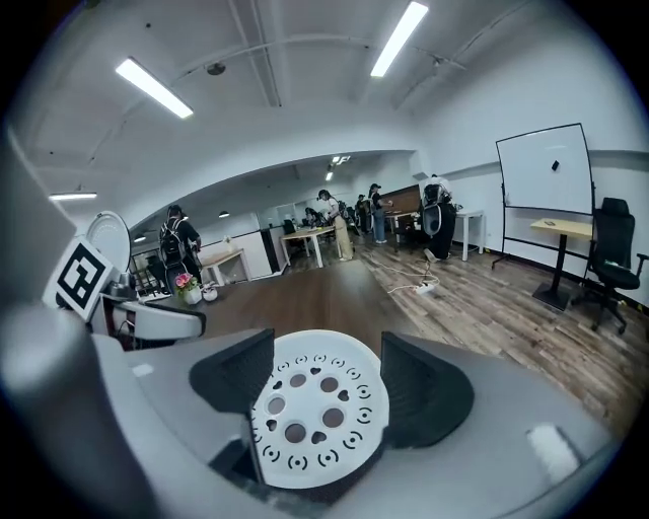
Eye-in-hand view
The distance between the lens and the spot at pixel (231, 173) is 2.4 m.
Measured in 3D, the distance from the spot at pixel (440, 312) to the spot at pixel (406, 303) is 0.3 m.
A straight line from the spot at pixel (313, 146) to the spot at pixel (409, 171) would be 2.4 m long.
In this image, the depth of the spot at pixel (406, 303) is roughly 1.4 m.
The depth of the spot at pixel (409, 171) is 3.2 m.
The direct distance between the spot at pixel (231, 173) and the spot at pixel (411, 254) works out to 3.7 m.
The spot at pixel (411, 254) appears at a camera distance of 2.7 m.
